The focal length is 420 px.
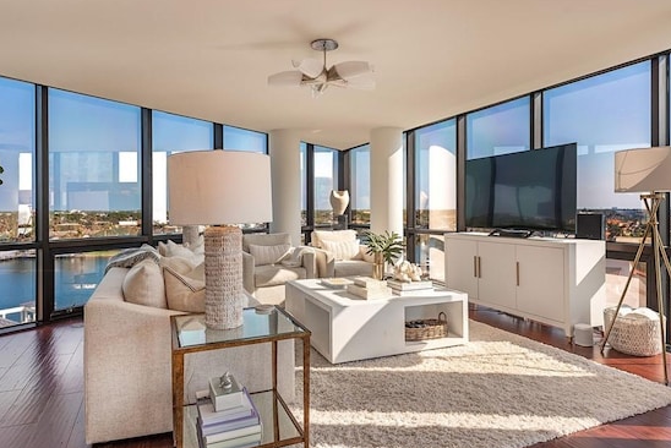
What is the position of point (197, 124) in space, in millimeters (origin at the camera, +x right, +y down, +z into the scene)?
(-1937, -1403, 5814)

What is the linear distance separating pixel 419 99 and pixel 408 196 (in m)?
2.32

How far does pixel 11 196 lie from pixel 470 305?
4.95 m

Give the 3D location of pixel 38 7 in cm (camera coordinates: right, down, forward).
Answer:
(-178, -129, 243)

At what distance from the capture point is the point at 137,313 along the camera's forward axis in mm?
2075

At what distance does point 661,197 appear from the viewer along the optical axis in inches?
120

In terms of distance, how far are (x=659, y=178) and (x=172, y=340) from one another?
324cm

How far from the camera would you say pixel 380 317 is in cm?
314

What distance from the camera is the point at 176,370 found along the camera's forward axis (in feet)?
5.44

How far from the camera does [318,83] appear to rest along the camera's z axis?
3.31 meters

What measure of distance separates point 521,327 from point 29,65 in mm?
4947

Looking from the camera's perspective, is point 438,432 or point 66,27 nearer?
point 438,432

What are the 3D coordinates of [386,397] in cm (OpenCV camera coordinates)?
(30, 102, 252)

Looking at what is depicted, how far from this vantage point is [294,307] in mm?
3833

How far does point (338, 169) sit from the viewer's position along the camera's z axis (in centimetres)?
799

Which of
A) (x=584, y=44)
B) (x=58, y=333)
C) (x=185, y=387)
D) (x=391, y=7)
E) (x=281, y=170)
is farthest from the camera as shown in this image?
(x=281, y=170)

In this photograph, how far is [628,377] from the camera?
2.85 metres

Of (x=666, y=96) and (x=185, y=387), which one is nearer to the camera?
(x=185, y=387)

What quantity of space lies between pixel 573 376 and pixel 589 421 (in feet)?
2.05

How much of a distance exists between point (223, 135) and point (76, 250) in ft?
8.40

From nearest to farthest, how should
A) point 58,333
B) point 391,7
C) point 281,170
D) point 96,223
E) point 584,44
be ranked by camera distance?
point 391,7 → point 584,44 → point 58,333 → point 96,223 → point 281,170

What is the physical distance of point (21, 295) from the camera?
4085 millimetres

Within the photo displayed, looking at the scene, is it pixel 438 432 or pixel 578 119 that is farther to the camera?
pixel 578 119
